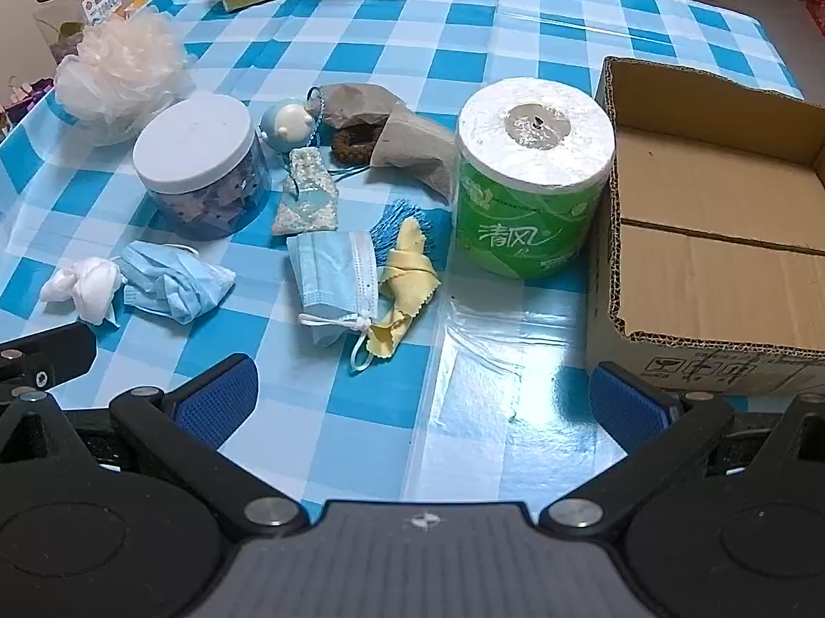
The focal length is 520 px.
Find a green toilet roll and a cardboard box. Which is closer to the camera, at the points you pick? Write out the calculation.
Green toilet roll: pixel (537, 144), depth ≈ 29.0 cm
Cardboard box: pixel (748, 266), depth ≈ 33.3 cm
Depths: 29.0 < 33.3
Answer: green toilet roll
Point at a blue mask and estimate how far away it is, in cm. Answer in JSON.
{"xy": [171, 282], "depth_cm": 31.4}
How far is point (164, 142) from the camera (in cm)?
34.4
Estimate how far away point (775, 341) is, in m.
0.298
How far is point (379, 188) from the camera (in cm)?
40.2
